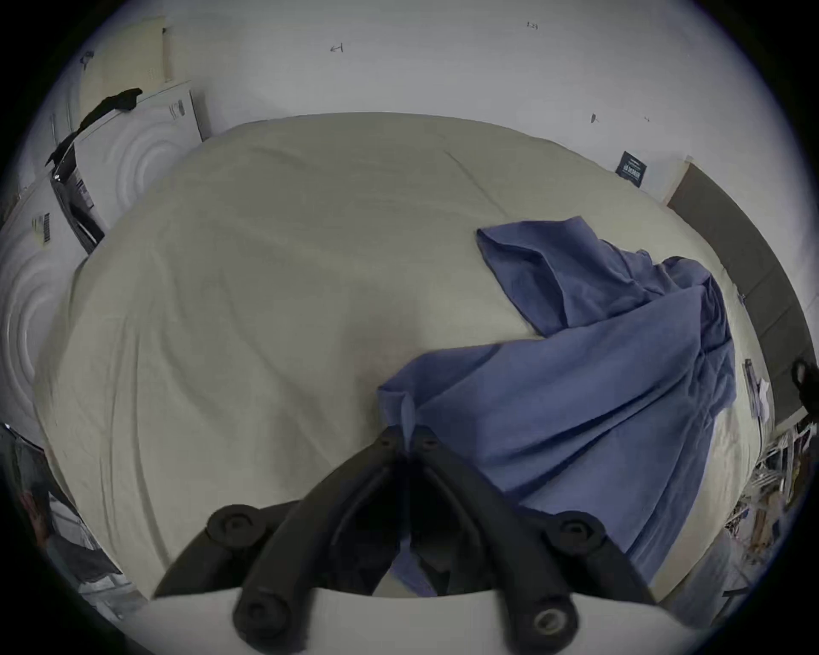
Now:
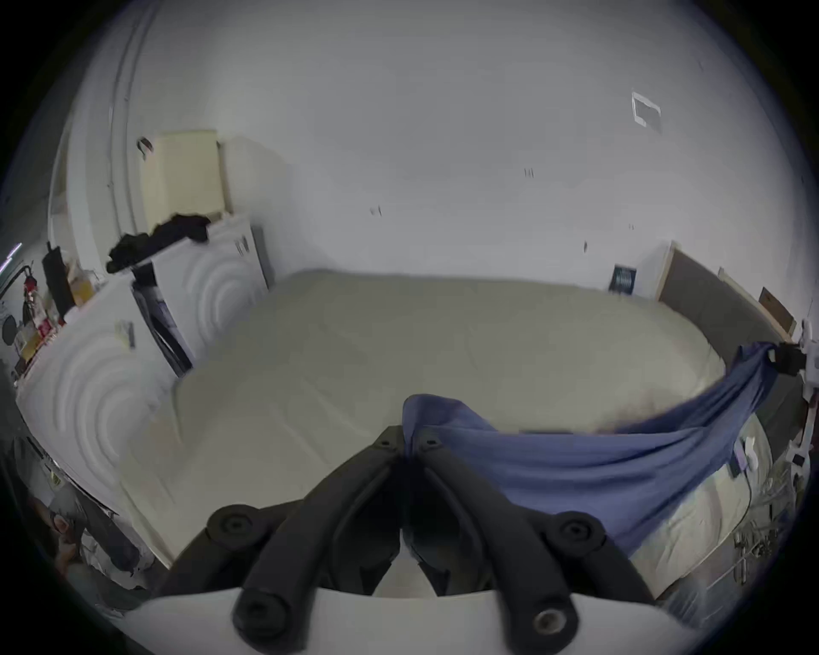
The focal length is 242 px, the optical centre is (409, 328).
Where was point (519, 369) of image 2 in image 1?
[519, 178]
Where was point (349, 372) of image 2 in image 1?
[257, 173]
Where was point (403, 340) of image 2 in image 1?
[347, 141]
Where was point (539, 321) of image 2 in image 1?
[540, 157]
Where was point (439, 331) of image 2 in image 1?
[401, 137]
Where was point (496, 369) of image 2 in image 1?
[484, 169]
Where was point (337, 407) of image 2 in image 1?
[222, 208]
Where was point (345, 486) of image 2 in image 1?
on the gripper
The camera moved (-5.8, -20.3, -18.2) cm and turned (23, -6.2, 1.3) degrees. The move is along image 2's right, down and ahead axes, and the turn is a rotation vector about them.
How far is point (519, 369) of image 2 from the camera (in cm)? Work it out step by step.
Same point in image 1: (519, 178)
Lens distortion: too large to triangulate
Depth by eye: about 53.6 cm
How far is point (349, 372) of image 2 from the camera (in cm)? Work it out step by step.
Same point in image 1: (257, 173)
Lens distortion: too large to triangulate
Depth by eye: about 54.1 cm
